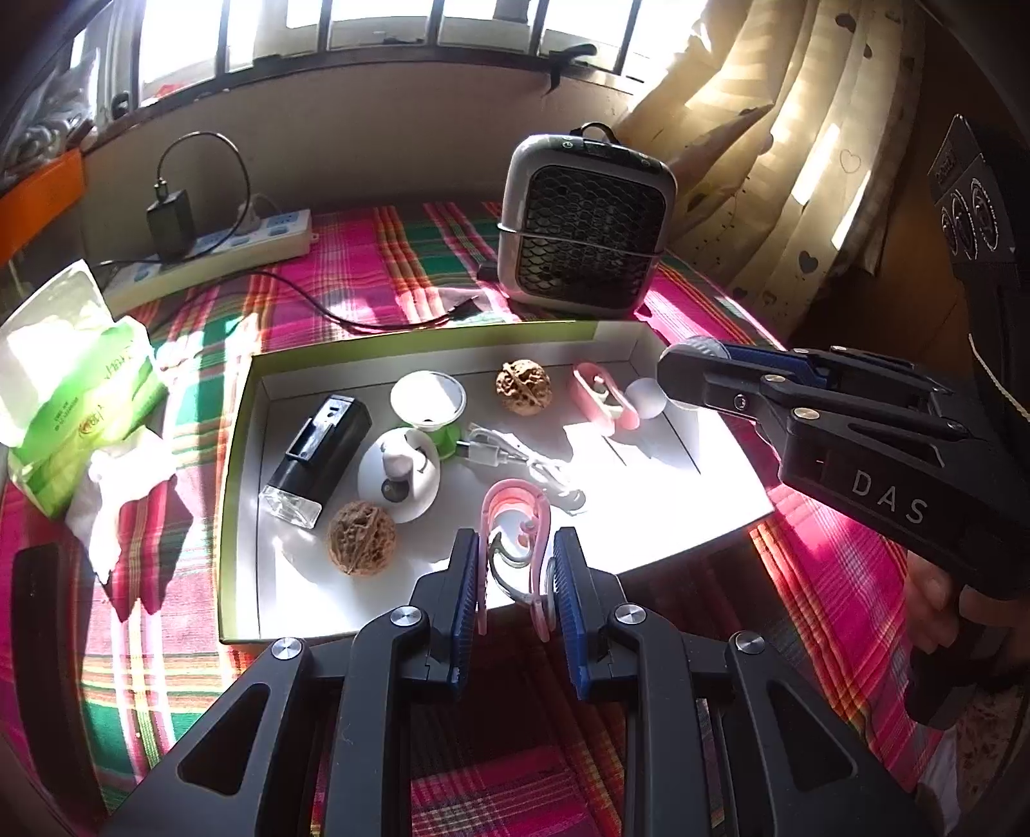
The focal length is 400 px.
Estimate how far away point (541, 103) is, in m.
0.40
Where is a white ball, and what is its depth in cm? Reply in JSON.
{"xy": [645, 393], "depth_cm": 21.8}
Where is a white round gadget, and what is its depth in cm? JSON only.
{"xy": [398, 472], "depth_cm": 16.0}
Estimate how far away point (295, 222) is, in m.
0.31
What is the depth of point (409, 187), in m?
0.45
